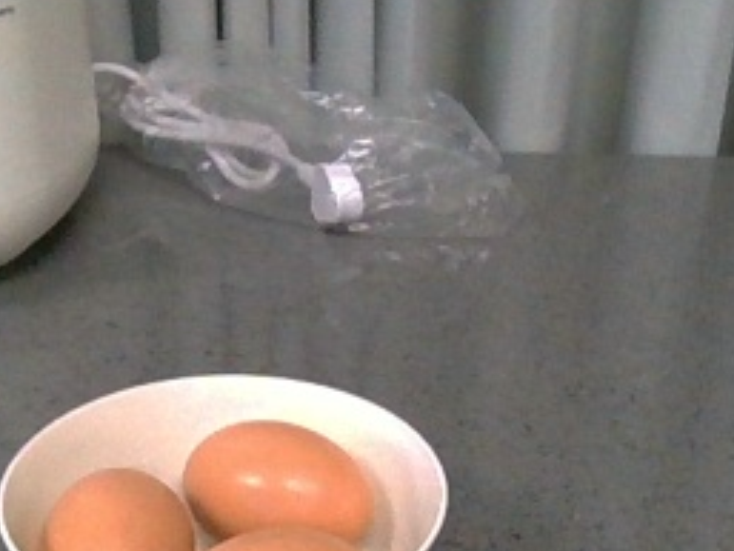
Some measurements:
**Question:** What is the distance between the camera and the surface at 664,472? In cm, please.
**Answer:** 39.6 cm

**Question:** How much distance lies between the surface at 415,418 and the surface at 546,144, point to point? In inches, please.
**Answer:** 14.6 in

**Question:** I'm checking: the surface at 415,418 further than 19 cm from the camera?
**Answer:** yes

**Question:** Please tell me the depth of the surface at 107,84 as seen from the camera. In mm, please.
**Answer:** 701 mm

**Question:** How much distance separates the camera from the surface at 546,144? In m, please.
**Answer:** 0.756 m

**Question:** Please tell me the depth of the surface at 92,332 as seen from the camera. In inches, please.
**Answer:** 19.0 in

